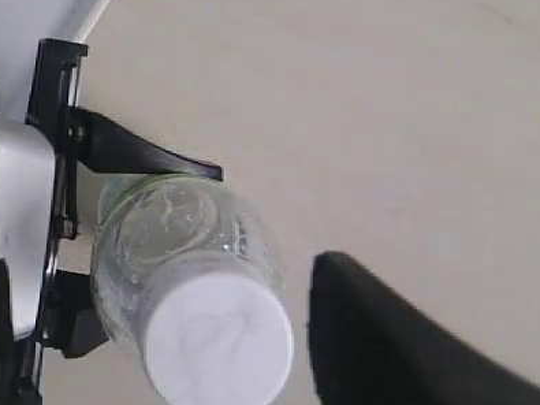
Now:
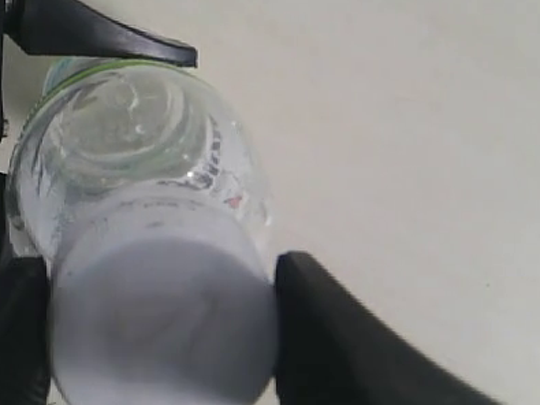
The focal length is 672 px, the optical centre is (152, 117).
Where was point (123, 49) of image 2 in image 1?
[166, 168]
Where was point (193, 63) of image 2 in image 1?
[220, 178]
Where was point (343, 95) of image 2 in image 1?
[349, 202]
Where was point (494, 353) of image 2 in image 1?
out of view
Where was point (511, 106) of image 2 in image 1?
[495, 207]
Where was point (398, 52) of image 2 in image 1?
[392, 165]
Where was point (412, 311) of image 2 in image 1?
hidden
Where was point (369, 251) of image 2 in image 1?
hidden
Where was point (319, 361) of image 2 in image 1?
on the gripper
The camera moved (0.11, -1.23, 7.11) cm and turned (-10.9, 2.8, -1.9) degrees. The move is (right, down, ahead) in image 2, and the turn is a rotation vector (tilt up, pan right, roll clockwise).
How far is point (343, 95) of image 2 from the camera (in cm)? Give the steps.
Match in image 1: (349, 202)
Lens distortion: small
Corrected for the turn = (349, 202) rotated by (10.9, -2.8, 1.9) degrees = (312, 79)
Parallax in x = 312 − 343 = -31 px
Pixels from centre = 312 − 152 = 160 px
Depth = (focal length × move right − pixels from centre × move ahead) ÷ parallax = (672 × 0.11 − 160 × 7.11) ÷ (-31) = (73.92 − 1137.6) ÷ (-31) = -1063.68 ÷ (-31) = 34.3 cm
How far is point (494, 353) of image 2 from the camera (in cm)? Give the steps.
Match in image 1: out of view, so can't triangulate
Depth by eye ≈ 34.4 cm
